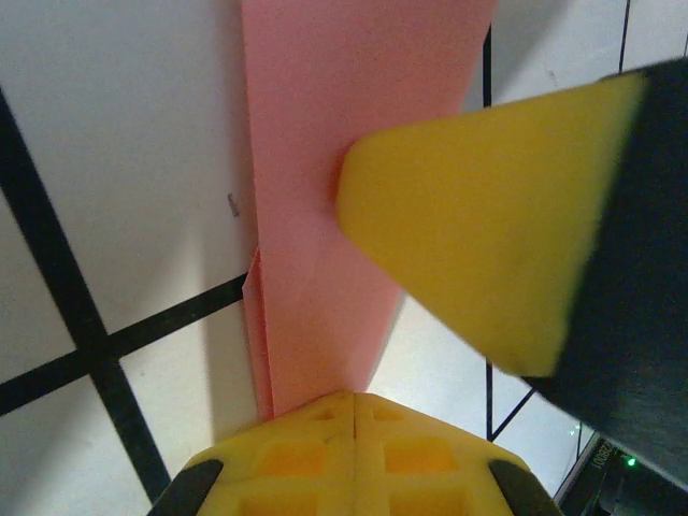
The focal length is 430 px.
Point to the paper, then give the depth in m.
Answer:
(323, 161), 0.072 m

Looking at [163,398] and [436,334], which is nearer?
[163,398]

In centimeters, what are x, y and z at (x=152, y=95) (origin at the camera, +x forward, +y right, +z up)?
(5.5, -2.5, 2.2)

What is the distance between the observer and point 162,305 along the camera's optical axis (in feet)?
0.20

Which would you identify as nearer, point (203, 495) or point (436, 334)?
point (203, 495)

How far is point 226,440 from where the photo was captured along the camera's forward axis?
75mm

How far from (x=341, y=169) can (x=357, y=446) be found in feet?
0.15

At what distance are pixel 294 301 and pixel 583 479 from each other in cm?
27.6

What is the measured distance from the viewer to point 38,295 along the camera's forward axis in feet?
0.17

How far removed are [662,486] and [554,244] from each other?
0.30 m

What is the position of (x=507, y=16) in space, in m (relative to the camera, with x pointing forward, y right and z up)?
(0.106, 0.042, 0.061)

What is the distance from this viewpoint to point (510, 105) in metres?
0.05

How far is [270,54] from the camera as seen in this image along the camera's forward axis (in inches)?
2.43

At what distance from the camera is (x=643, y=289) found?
42 mm

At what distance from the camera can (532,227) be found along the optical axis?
46mm

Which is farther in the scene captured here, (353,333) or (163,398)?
(353,333)

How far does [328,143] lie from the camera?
0.234 feet

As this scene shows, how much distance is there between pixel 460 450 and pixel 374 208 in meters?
0.04
